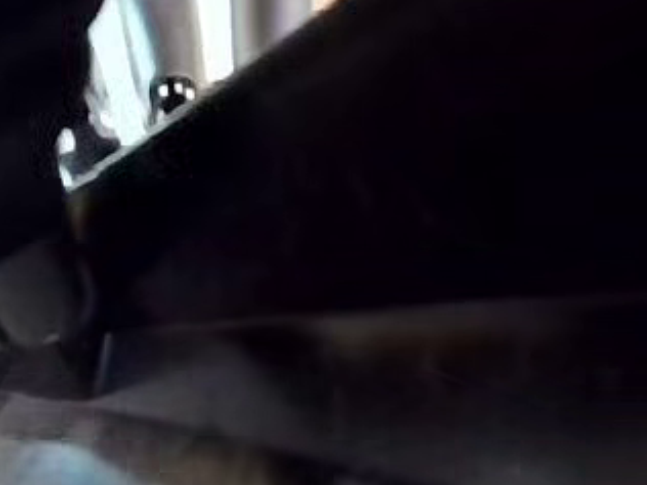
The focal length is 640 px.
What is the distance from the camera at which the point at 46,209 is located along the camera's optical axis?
78 millimetres

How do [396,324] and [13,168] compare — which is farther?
[396,324]

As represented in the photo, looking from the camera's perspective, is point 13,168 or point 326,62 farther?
point 326,62

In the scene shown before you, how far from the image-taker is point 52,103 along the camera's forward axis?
6.9 cm

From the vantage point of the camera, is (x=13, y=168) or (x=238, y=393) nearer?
(x=13, y=168)

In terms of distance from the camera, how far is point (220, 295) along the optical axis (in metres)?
0.099

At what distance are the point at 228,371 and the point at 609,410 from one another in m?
0.050

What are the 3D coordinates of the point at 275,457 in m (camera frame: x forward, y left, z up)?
(0.085, 0.006, -0.028)

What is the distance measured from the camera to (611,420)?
0.075 metres

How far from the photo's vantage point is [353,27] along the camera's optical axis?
0.094 m

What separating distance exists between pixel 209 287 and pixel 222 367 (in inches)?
0.55

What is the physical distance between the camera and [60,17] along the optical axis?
6.4 cm

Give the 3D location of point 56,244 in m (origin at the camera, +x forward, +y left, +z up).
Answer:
(0.082, 0.036, 0.000)

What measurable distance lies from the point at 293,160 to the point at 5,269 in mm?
42

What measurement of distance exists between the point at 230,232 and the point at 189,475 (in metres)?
0.034

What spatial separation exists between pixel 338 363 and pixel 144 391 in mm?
30

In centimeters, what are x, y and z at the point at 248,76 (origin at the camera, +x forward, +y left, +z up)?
(8.1, 0.9, 2.1)

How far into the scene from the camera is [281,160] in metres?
0.086

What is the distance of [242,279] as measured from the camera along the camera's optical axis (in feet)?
0.329

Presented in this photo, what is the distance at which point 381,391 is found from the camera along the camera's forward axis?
0.308 feet
